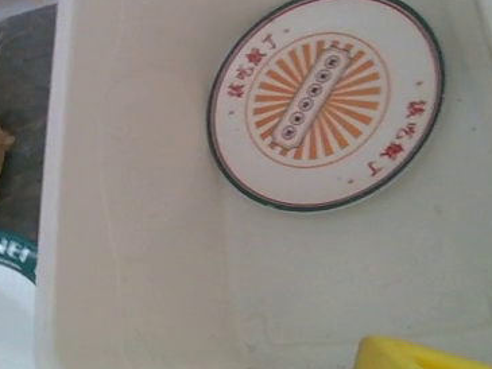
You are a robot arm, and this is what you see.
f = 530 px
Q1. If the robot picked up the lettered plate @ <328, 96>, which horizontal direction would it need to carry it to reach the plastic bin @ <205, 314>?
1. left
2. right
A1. 1. left

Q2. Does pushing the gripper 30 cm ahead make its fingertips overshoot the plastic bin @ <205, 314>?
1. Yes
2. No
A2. 1. Yes

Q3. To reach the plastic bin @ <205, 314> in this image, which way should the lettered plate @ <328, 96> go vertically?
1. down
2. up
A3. 1. down

